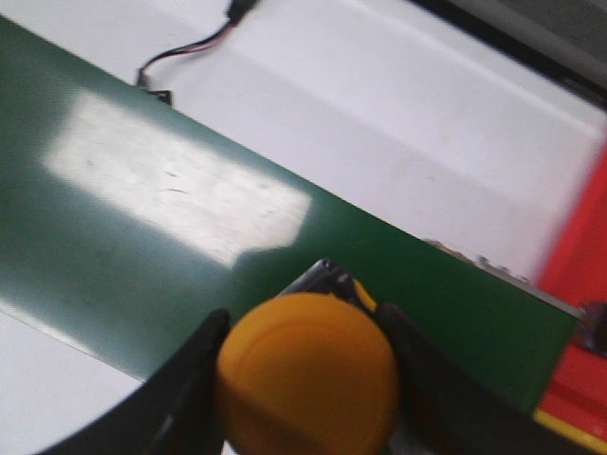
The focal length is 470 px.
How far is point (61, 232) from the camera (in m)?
0.268
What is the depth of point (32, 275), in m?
0.265
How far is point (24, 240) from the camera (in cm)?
26.7
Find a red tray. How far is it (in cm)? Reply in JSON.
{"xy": [580, 283], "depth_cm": 35.6}
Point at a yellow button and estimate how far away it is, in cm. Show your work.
Position in the image: (306, 375)
Edges: (216, 373), (397, 373)
Apparent span = 397 − 216 = 181 px
True span ≈ 3.3 cm
Distance = focal length × true span ÷ apparent span = 470 × 3.3 ÷ 181 = 8.6 cm
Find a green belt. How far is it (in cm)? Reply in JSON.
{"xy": [190, 247], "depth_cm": 27.2}
